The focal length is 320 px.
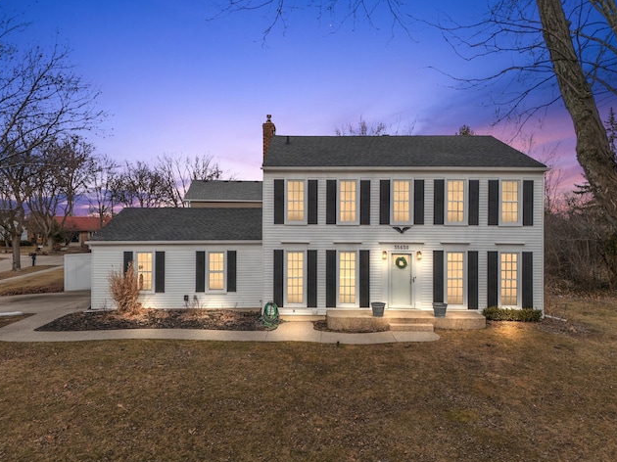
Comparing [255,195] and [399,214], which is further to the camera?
[255,195]

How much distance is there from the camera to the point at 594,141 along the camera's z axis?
118 inches

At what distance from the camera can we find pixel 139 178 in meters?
43.9

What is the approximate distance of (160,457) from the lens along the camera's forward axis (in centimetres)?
475

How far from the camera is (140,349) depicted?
360 inches

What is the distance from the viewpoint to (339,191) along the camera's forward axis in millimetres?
12981

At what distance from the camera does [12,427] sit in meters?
5.50

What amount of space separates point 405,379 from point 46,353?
31.3ft

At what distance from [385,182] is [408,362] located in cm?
698

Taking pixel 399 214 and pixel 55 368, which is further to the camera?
pixel 399 214

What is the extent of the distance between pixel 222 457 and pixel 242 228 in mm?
10913

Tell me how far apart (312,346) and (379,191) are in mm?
6531

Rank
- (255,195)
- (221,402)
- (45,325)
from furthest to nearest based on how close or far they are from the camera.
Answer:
1. (255,195)
2. (45,325)
3. (221,402)

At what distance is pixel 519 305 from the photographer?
1264 cm

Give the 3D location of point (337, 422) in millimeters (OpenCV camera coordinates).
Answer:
(510, 3385, 5728)

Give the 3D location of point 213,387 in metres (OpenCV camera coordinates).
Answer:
(-2.05, 3.39, 7.01)

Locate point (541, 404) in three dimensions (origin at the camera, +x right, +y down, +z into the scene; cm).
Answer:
(459, 343, 641)

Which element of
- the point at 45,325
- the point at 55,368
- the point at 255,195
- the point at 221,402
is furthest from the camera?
the point at 255,195

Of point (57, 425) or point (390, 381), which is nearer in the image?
point (57, 425)

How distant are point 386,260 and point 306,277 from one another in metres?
3.24

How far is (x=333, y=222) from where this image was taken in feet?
42.3

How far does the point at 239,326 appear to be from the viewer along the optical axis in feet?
38.2

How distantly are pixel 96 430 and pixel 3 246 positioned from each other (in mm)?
64201
